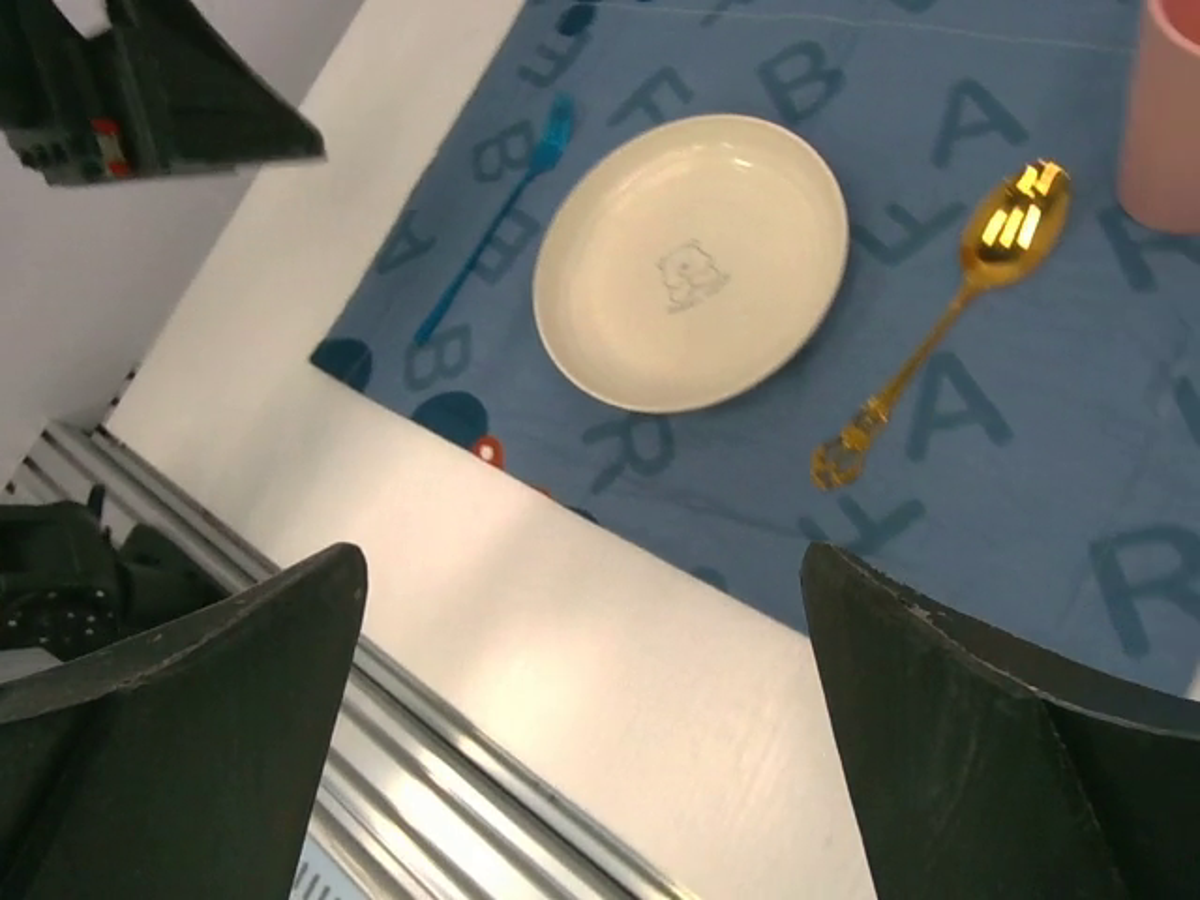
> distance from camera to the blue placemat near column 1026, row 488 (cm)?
Approx. 35.5 centimetres.
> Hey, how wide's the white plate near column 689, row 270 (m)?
Approx. 0.197 metres.
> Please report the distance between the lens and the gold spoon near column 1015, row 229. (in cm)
Approx. 37.5 centimetres.
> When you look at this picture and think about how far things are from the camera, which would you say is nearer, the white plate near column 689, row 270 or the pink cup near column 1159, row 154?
The pink cup.
